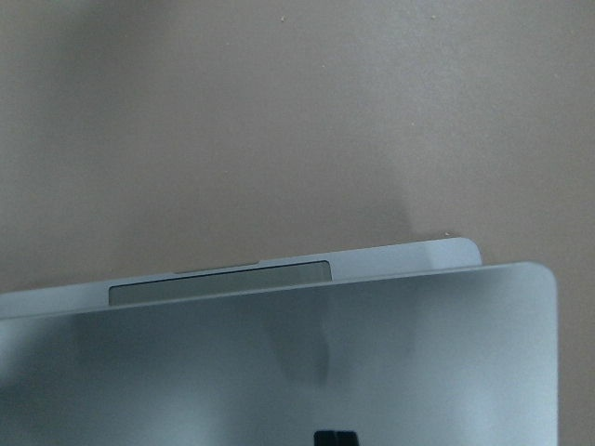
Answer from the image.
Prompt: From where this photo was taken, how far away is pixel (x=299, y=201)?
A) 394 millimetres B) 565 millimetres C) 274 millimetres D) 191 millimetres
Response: C) 274 millimetres

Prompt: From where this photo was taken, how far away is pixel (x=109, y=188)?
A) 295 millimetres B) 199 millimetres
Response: A) 295 millimetres

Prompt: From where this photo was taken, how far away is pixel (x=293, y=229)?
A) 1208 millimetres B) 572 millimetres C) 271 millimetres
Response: C) 271 millimetres

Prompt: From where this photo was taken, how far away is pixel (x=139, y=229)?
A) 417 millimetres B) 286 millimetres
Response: B) 286 millimetres

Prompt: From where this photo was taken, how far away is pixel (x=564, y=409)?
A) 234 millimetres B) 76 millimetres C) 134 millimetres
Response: A) 234 millimetres

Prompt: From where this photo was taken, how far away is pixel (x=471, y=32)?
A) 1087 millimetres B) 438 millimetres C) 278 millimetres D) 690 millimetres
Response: C) 278 millimetres

